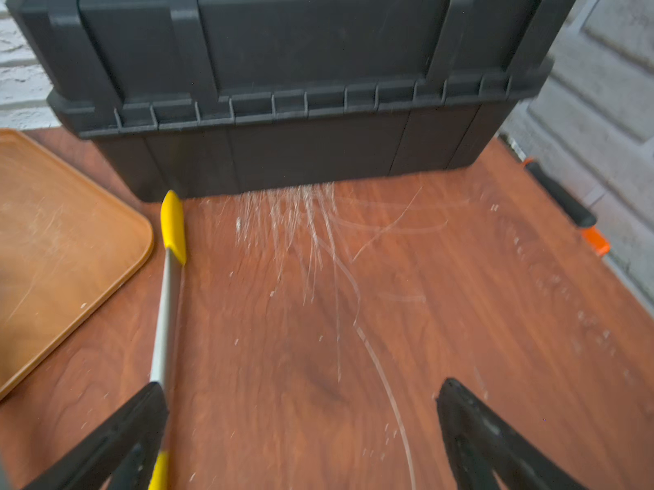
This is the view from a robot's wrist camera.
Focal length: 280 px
[request] Shift the hand to face the black toolbox seen at 285,84: how much over and up or down, in inches?
[reply] 0.6 inches to the left and 3.7 inches up to line up with the black toolbox seen at 285,84.
[request] Left or right: where is the brown tray seen at 9,234 relative to the jaws?
[reply] Left, judging by the image.
[request] Along the tool's pointing axis, how far past the tip is the brown tray seen at 9,234, in inches?
[reply] About 7.0 inches.
